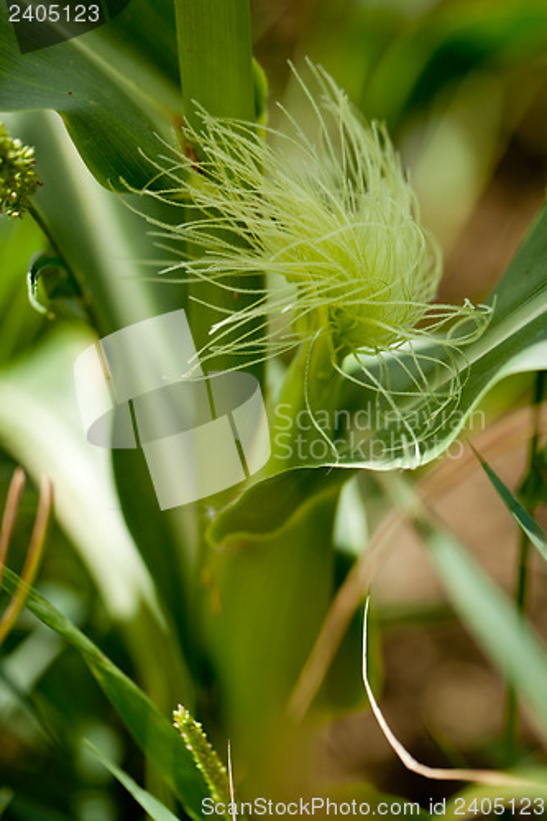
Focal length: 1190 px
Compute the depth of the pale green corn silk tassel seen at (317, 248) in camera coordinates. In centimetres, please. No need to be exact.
approximately 39 centimetres
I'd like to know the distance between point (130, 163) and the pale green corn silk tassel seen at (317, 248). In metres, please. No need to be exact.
approximately 0.07 metres
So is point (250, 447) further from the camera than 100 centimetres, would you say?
nope
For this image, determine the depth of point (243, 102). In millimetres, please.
approximately 387 millimetres
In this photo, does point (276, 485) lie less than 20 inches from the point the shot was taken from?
yep
